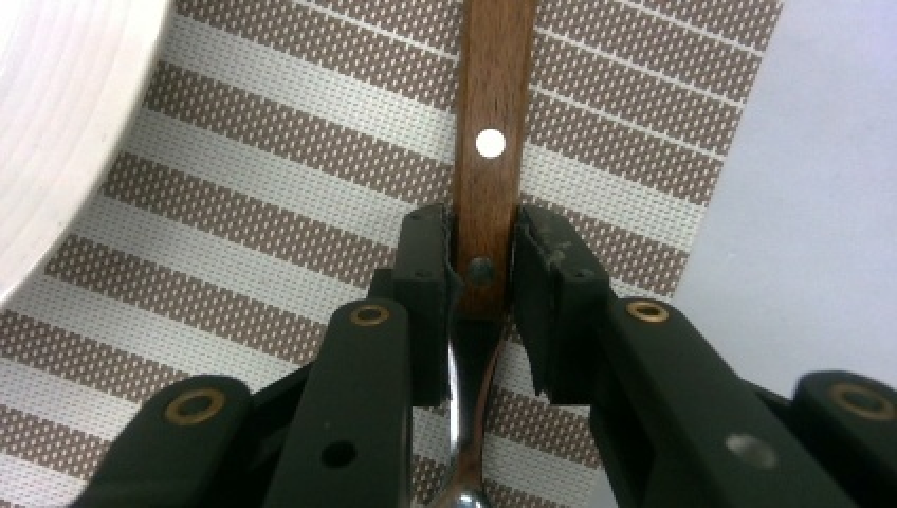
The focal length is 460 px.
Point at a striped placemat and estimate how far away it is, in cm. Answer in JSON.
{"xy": [290, 142], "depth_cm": 10.8}
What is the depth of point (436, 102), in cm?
10.8
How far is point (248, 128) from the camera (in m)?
0.108
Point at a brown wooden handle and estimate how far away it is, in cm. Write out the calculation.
Position in the image: (496, 45)
Endpoints: (458, 154), (519, 160)
Size in pixels = √((519 - 458)² + (160 - 154)²) = 61 px
Actual size ≈ 1.2 cm
Distance = focal length · actual size / size in pixels = 460 · 1.2 / 61 = 9.0 cm
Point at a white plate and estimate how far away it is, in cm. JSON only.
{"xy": [79, 47], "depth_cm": 7.5}
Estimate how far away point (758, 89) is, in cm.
10.8
